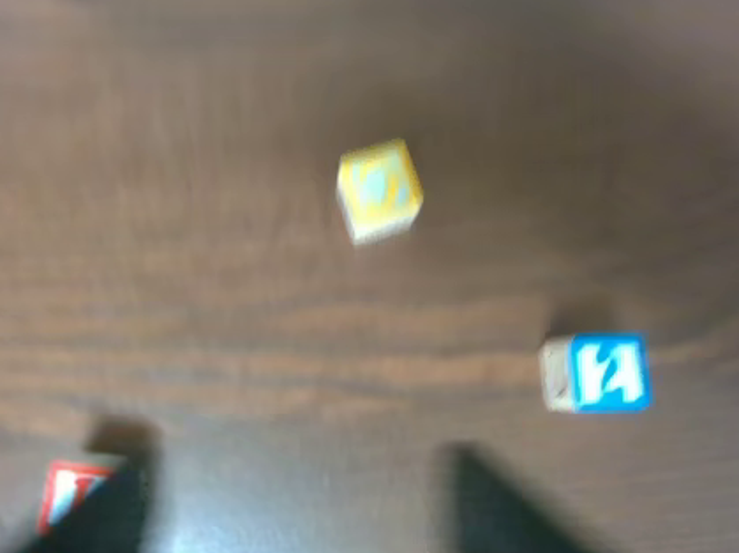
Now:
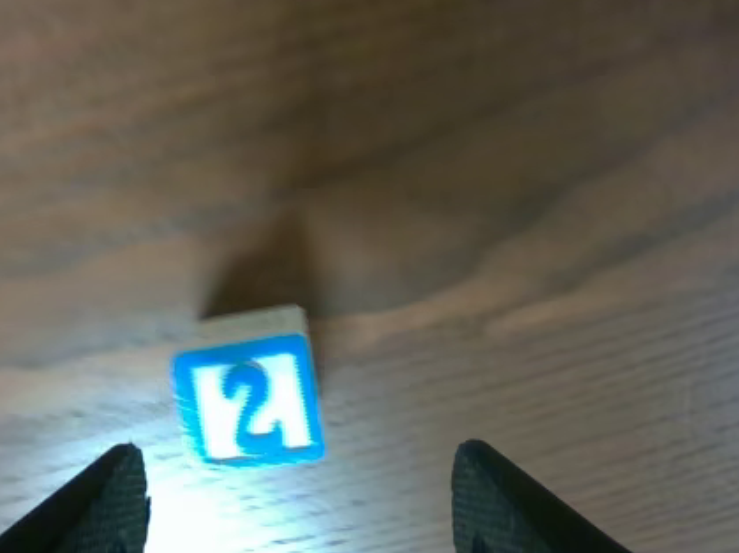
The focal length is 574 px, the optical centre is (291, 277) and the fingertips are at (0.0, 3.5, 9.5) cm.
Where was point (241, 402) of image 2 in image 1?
[604, 369]
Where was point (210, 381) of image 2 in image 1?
[589, 354]
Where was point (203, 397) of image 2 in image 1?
[583, 363]
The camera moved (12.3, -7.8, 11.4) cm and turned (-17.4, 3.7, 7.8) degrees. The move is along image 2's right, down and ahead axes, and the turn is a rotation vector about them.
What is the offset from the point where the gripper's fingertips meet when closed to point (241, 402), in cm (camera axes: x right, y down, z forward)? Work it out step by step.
Match in image 1: (604, 369)
Lens distortion: small
Corrected for the turn = (604, 369) rotated by (17.4, -3.7, -7.8) degrees = (557, 154)
Disparity in x = 557 - 241 = 316 px
Pixels from centre = 557 - 291 = 266 px
Depth = (focal length * move right - pixels from centre * move ahead) / disparity = (574 * 12.3 - 266 * 11.4) / 316 = (7060.2 - 3032.4) / 316 = 4027.8 / 316 = 12.7 cm
Right of the camera = (x - centre x) * depth / focal length = (241 - 291) * 12.7 / 574 = -1.1 cm
Down from the camera = (y - centre y) * depth / focal length = (402 - 277) * 12.7 / 574 = 2.8 cm
From the fingertips = (right, down, depth) - fingertips = (-1.1, 2.8, 12.7) - (0.0, 3.5, 9.5) = (-1.1, -0.7, 3.2) cm
Is that point where the fingertips would close? no
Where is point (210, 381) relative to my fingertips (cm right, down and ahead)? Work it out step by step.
Match in image 1: (589, 354)
Lens distortion: small
Corrected for the turn = (589, 354) rotated by (17.4, -3.7, -7.8) degrees = (543, 141)
Disparity in x = 543 - 210 = 333 px
Pixels from centre = 543 - 291 = 252 px
Depth = (focal length * move right - pixels from centre * move ahead) / disparity = (574 * 12.3 - 252 * 11.4) / 333 = (7060.2 - 2872.8) / 333 = 4187.4 / 333 = 12.6 cm
Right of the camera = (x - centre x) * depth / focal length = (210 - 291) * 12.6 / 574 = -1.8 cm
Down from the camera = (y - centre y) * depth / focal length = (381 - 277) * 12.6 / 574 = 2.3 cm
From the fingertips = (right, down, depth) - fingertips = (-1.8, 2.3, 12.6) - (0.0, 3.5, 9.5) = (-1.8, -1.2, 3.1) cm
Is that point where the fingertips would close? no
